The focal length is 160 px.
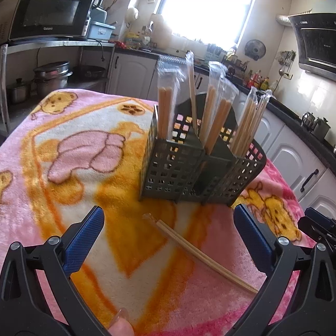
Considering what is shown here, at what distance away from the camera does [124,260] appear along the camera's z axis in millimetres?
160

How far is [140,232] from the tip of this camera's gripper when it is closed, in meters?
0.089

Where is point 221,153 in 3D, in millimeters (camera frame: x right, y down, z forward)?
(79, -22, 230)

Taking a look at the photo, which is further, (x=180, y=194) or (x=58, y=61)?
(x=58, y=61)

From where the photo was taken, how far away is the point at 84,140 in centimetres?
29.6

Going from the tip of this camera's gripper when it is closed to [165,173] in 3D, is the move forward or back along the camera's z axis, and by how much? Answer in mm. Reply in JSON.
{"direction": "forward", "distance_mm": 77}

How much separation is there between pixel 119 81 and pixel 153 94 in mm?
376

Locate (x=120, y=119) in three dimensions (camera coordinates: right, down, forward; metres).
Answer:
(-0.127, -0.131, 0.401)

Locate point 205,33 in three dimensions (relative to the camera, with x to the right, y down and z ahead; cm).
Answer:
(47.6, -167.7, 142.7)

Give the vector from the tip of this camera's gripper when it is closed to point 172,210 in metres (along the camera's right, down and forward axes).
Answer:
(0.008, 0.032, 0.105)

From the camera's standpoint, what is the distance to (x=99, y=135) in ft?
1.058

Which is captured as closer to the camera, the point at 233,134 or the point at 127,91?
the point at 233,134

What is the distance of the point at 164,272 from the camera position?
16.1 cm

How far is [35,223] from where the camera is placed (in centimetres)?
14.4

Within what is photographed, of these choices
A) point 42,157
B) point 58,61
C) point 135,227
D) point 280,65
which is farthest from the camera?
point 280,65

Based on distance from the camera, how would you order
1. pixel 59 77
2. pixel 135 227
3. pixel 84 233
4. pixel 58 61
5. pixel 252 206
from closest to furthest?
pixel 84 233 < pixel 135 227 < pixel 252 206 < pixel 59 77 < pixel 58 61

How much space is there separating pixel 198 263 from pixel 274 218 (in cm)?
22.7

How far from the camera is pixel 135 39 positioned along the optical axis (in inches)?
52.82

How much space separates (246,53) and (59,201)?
2272mm

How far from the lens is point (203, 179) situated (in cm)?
23.2

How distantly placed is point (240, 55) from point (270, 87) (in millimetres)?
566

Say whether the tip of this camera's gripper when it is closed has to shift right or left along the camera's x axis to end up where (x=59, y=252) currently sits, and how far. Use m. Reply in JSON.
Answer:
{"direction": "left", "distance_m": 0.054}

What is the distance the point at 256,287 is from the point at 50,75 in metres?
1.088

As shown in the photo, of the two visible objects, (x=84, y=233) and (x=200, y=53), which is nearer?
(x=84, y=233)

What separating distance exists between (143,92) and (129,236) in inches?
58.68

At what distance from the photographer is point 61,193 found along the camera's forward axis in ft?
0.637

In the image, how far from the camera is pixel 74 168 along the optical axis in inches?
9.16
